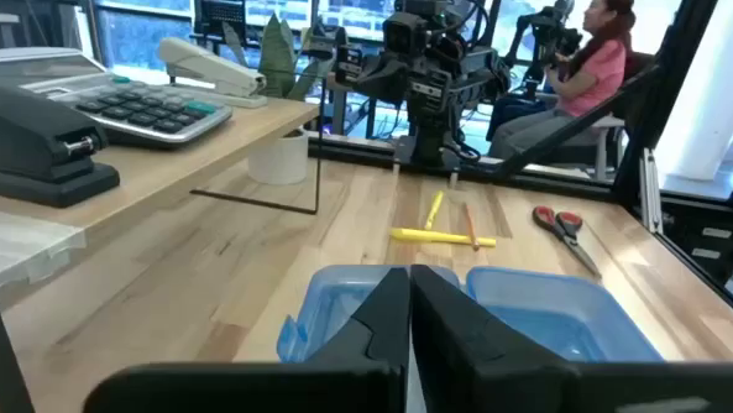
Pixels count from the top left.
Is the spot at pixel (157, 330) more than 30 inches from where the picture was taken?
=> No
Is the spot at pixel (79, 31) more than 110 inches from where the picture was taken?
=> Yes
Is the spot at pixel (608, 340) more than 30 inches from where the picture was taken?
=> No
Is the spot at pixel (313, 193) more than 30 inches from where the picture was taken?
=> No
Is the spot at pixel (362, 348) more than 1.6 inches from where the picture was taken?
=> Yes
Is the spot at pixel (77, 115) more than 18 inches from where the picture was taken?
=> No
